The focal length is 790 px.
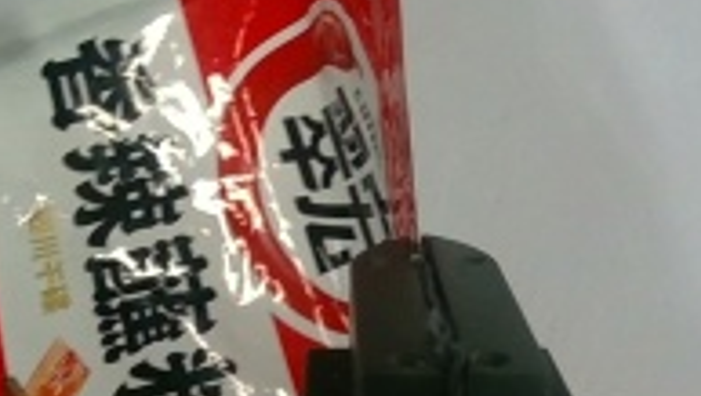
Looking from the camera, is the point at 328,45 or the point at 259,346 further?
the point at 328,45

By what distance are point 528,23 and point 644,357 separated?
0.282ft

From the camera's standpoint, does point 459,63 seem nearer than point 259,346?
No

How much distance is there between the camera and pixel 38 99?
0.20m

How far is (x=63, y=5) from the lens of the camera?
8.64 inches

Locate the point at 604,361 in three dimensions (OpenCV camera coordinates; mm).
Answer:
(55, 35, 167)

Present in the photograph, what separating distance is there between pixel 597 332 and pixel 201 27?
0.12 m

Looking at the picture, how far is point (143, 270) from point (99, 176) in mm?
27

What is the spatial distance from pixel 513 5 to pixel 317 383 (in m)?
0.14

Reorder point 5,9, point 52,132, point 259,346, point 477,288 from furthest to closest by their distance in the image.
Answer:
point 5,9 > point 52,132 > point 259,346 > point 477,288

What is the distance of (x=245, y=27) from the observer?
0.668ft

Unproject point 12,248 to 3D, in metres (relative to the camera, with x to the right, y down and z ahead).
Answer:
(-0.077, 0.012, 0.181)

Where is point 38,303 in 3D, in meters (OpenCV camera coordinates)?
(-0.070, 0.024, 0.175)

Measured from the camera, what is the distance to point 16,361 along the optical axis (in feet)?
0.55

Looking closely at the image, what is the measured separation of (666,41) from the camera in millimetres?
193

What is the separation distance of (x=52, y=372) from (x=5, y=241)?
1.34 inches

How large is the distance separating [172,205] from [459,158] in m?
0.07

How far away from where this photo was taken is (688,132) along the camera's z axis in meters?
0.18

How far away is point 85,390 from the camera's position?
166 millimetres

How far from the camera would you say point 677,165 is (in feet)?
0.59

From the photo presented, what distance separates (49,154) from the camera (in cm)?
19.1

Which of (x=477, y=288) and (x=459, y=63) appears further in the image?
(x=459, y=63)

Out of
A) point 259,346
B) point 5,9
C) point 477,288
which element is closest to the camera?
point 477,288
